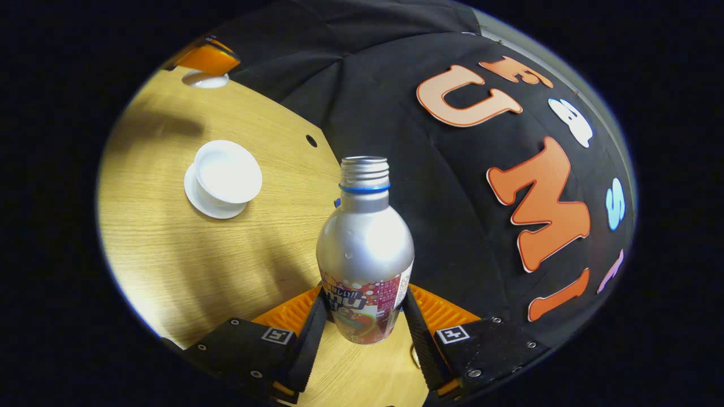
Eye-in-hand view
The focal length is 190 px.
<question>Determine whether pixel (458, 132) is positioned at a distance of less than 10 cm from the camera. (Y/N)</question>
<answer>N.</answer>
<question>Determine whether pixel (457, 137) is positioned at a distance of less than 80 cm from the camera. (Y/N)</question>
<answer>Y.</answer>
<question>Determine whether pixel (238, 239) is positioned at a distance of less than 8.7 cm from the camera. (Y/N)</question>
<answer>N.</answer>
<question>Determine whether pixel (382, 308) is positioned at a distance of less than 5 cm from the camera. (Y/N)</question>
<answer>N.</answer>
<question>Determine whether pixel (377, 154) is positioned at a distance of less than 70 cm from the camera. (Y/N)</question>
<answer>Y.</answer>
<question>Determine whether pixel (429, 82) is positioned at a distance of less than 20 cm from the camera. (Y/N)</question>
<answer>N.</answer>
